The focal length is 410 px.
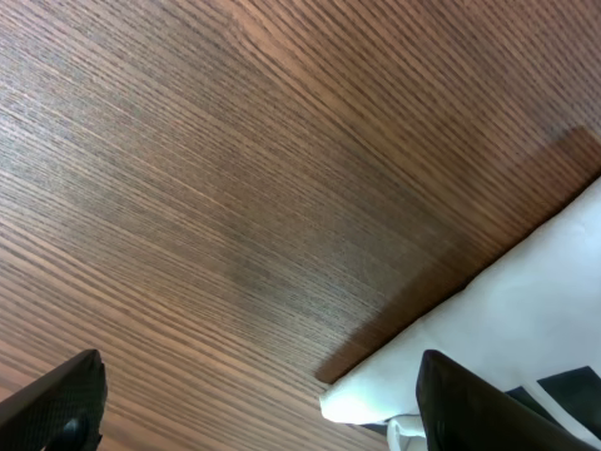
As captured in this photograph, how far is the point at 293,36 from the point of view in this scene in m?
0.14

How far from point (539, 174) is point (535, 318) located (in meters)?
0.06

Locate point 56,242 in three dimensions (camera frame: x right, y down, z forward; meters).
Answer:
(-0.112, 0.008, 0.178)

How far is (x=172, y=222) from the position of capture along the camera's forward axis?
178 mm

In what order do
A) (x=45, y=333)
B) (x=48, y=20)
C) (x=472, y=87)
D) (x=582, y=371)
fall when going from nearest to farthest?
(x=48, y=20) → (x=472, y=87) → (x=582, y=371) → (x=45, y=333)

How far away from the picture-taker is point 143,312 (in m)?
0.20

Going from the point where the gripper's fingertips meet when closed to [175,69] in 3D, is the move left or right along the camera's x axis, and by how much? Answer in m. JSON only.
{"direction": "left", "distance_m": 0.036}

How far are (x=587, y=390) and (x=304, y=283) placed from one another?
13.0 cm

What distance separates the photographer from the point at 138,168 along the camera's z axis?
162 millimetres

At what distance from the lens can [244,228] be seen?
18.2 cm

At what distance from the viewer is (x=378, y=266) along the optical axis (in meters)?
0.20

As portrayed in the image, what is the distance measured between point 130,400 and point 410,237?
0.19 m

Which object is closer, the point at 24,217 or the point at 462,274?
the point at 24,217

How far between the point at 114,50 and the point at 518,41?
0.14 metres

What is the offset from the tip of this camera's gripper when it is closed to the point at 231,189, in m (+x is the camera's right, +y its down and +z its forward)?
(-0.021, -0.049, 0.077)

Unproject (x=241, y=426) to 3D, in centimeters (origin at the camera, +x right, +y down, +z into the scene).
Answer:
(-4.0, 13.4, 26.6)

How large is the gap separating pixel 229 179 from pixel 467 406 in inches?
4.82

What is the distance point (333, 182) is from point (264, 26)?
0.217ft

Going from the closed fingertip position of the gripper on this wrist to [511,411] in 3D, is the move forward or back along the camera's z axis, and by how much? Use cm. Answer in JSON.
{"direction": "back", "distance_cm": 2.6}

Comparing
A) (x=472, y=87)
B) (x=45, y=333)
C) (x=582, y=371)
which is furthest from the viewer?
(x=45, y=333)

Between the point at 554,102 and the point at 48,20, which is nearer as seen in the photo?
the point at 48,20

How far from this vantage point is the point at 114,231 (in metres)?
0.18

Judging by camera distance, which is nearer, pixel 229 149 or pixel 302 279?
pixel 229 149

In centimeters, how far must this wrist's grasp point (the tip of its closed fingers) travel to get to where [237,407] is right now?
18.2

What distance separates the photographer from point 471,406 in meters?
0.07

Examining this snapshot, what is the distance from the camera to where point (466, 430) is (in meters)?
0.08

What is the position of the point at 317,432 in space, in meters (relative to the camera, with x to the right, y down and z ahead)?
(0.011, 0.140, 0.275)
